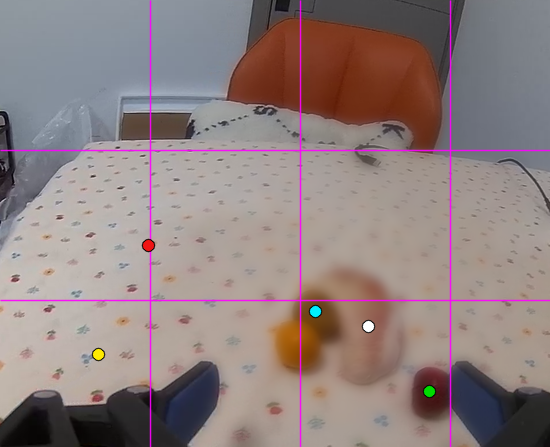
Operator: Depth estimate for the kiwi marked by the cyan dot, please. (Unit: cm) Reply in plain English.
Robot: Estimated at 23.4 cm.
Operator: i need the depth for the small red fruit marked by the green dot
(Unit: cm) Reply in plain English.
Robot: 18.8 cm or so.
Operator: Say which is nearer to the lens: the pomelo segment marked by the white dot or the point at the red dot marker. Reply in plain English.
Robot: The pomelo segment marked by the white dot, I think.
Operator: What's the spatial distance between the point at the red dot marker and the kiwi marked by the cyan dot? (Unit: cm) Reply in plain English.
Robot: My estimate is 14.5 cm.
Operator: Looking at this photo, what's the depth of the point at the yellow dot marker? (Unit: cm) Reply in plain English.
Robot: Roughly 21.3 cm.
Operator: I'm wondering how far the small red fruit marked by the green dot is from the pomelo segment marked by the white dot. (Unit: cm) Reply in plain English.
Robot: Close to 5.4 cm.
